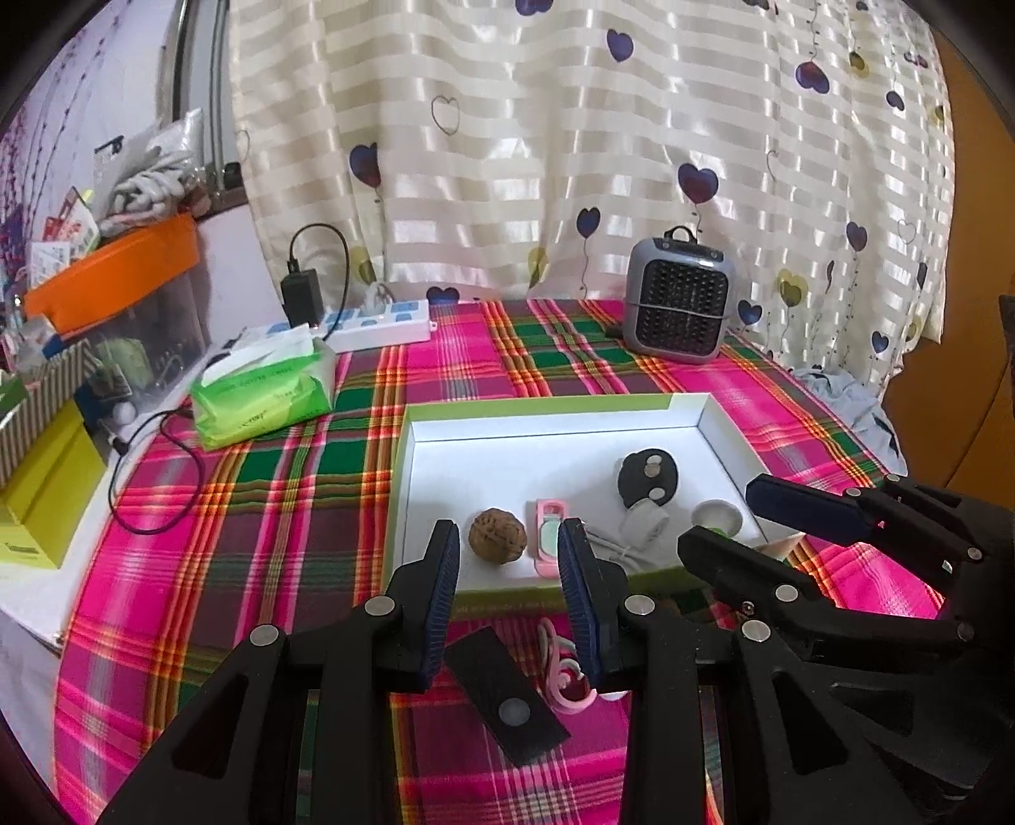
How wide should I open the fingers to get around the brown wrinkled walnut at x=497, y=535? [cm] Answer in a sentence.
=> The span of the brown wrinkled walnut at x=497, y=535 from edge to edge is 3.3 centimetres.
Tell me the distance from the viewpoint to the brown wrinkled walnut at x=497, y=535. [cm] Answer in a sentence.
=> The range from the camera to the brown wrinkled walnut at x=497, y=535 is 20.3 centimetres.
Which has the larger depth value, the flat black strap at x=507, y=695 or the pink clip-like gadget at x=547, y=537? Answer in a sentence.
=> Depth comparison of the flat black strap at x=507, y=695 and the pink clip-like gadget at x=547, y=537: the farther is the pink clip-like gadget.
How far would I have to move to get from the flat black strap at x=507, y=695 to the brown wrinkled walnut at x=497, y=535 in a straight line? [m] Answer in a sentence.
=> As the crow flies, the flat black strap at x=507, y=695 to the brown wrinkled walnut at x=497, y=535 is 0.086 metres.
